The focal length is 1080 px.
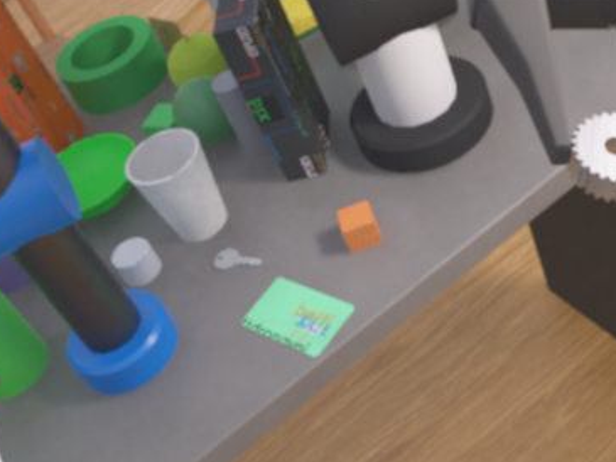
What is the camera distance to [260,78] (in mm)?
915

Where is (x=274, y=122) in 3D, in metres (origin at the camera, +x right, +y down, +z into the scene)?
(-0.029, -0.096, 0.950)

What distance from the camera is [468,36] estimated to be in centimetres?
106.0

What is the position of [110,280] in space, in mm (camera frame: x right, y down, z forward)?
(-154, 39, 858)

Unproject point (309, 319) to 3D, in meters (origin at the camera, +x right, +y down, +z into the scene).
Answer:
(0.002, 0.072, 0.877)

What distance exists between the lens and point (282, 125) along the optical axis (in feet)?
3.125

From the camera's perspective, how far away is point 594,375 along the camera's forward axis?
1.843 meters

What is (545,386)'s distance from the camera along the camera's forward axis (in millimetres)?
1863

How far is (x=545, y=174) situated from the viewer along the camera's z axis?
2.934 feet

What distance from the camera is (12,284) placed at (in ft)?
3.367

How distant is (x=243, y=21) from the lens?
882mm

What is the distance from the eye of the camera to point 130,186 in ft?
3.462

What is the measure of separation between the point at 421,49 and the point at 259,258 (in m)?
0.229
